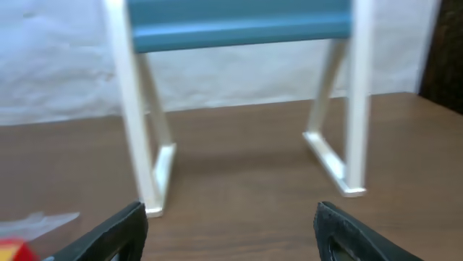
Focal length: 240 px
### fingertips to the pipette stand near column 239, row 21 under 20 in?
Yes

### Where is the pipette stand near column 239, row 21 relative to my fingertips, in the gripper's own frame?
Right 0.2 in / up 2.2 in / forward 9.2 in

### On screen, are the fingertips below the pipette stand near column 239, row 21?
Yes

